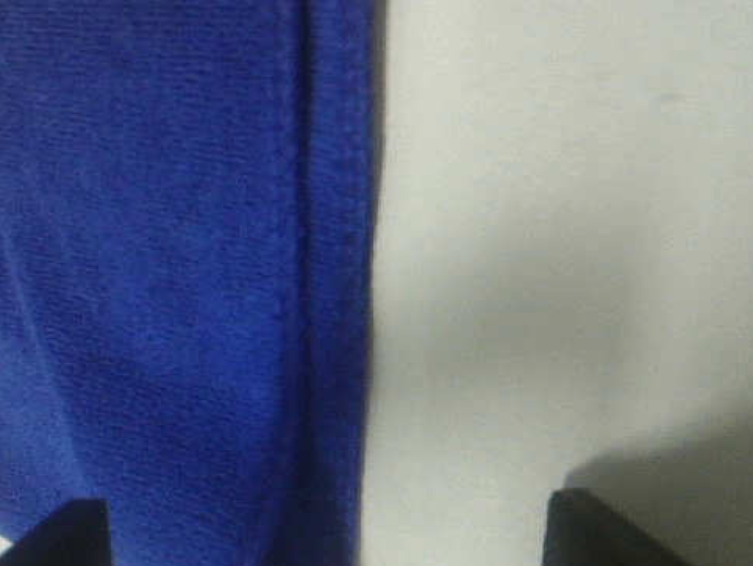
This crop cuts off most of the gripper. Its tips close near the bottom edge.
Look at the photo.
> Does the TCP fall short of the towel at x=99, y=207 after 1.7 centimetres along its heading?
yep
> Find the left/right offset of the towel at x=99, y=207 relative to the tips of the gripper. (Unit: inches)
left by 1.6 inches
